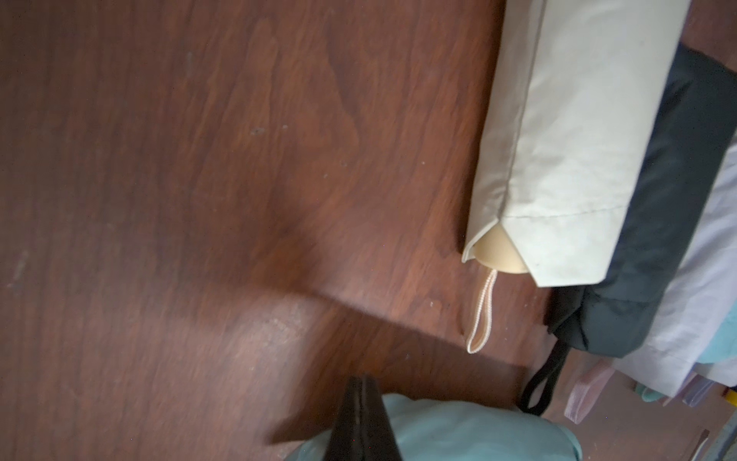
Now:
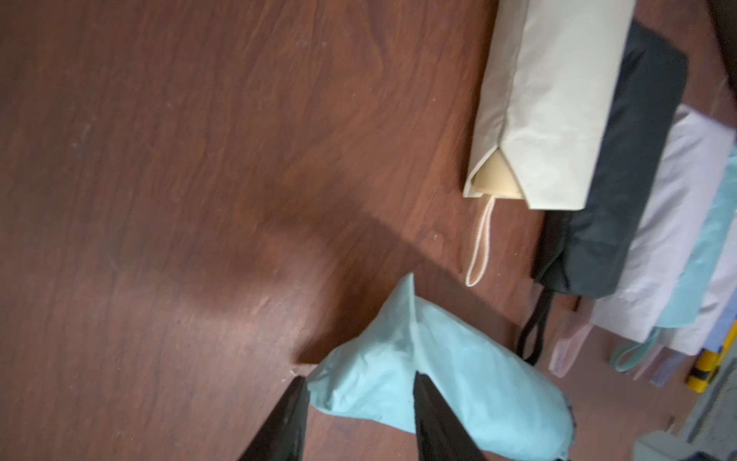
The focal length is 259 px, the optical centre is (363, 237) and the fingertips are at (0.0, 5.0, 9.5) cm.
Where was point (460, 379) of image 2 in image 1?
out of view
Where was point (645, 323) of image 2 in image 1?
[676, 376]
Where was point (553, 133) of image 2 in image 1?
[566, 208]
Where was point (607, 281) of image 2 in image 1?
[633, 339]
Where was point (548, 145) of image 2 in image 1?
[560, 222]
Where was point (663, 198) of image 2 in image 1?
[708, 235]
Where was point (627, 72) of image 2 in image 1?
[667, 108]
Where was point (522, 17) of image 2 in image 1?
[527, 72]
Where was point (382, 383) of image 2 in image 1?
out of view
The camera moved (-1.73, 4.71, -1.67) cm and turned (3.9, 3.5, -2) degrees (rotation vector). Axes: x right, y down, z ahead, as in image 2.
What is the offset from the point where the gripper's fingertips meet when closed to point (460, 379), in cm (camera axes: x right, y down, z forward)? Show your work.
In image 1: out of view, so can't triangulate
Estimated depth ≈ 13.1 cm
Right of the camera ≈ 4.9 cm
Down from the camera ≈ 6.7 cm
From the fingertips = (right, down, depth) − fingertips = (4.9, 6.7, 13.1) − (0.0, 5.0, 9.5) = (4.9, 1.7, 3.6) cm
If I closed now, would that point be between the fingertips? no
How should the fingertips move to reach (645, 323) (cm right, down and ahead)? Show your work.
In image 1: (676, 376)
Lens distortion: small
Corrected for the turn = (676, 376) rotated by (-3.9, -3.5, 2) degrees = (646, 399)
Disparity in y = 399 − 323 = 76 px
Pixels from centre = 399 − 237 = 162 px
Depth = (focal length × move down − pixels from centre × move ahead) / disparity = (259 × 4.71 − 162 × (-1.67)) / 76 = (1219.89 − (-270.54)) / 76 = 1490.43 / 76 = 19.6 cm
Right of the camera ≈ 21.4 cm
Down from the camera ≈ 6.1 cm
From the fingertips = (right, down, depth) − fingertips = (21.4, 6.1, 19.6) − (0.0, 5.0, 9.5) = (21.4, 1.1, 10.1) cm
If I closed now, would that point be between the fingertips? no
